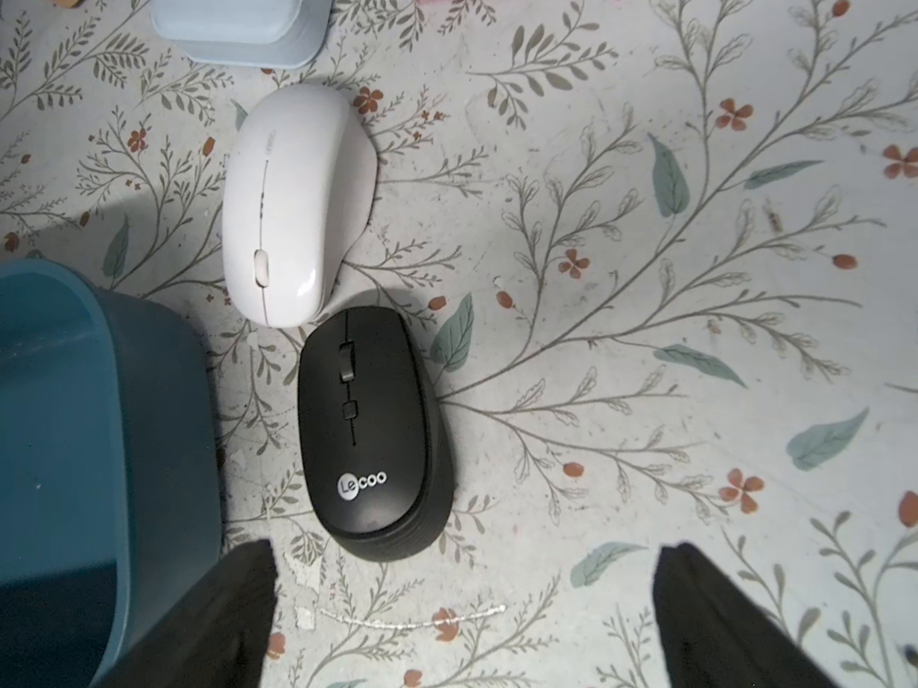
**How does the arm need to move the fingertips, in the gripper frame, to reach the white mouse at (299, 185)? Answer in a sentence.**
Relative to the gripper's fingertips, the white mouse at (299, 185) is positioned 0.076 metres left, 0.025 metres up and 0.153 metres forward.

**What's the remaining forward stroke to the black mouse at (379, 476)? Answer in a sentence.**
Only counting the approach direction, the black mouse at (379, 476) is forward of the fingertip plane by 0.079 metres.

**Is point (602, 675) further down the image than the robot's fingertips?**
Yes.

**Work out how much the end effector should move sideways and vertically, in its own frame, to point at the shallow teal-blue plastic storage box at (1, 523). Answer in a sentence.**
To center the shallow teal-blue plastic storage box at (1, 523) on the tool axis, the gripper moves 0.250 metres left and 0.138 metres down.

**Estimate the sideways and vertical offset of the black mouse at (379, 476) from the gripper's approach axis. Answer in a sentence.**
The in-plane displacement from the gripper axis to the black mouse at (379, 476) amounts to 0.036 metres left and 0.061 metres down.

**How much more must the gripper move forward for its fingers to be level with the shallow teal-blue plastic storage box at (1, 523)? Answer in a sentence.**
Projected onto the approach axis, the distance from the fingertips to the shallow teal-blue plastic storage box comes to 0.120 metres.

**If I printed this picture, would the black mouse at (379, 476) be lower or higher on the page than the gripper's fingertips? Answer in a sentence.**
The black mouse at (379, 476) is higher in the picture.

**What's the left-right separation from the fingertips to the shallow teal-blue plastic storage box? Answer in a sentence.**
The sideways correction needed to align the end effector with the shallow teal-blue plastic storage box is 0.250 metres left.

